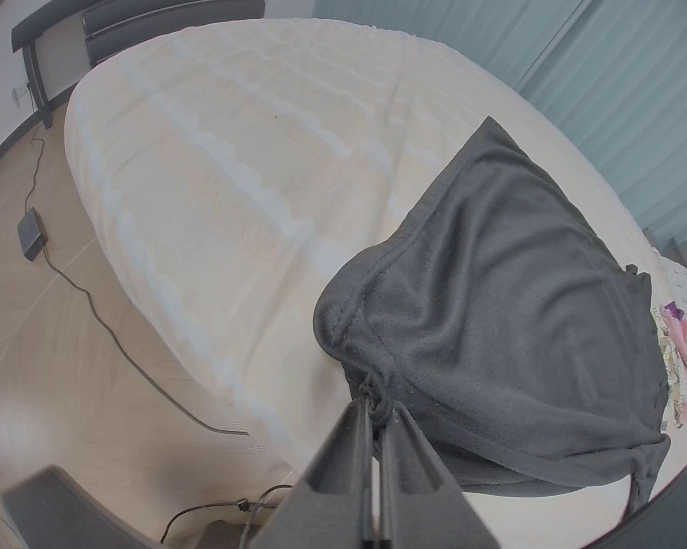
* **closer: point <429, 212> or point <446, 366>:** Point <446, 366>
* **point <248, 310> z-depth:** 106 mm
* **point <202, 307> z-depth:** 106 mm
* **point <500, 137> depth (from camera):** 233 mm
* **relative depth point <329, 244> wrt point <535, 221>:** -52 mm
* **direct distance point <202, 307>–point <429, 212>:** 148 mm
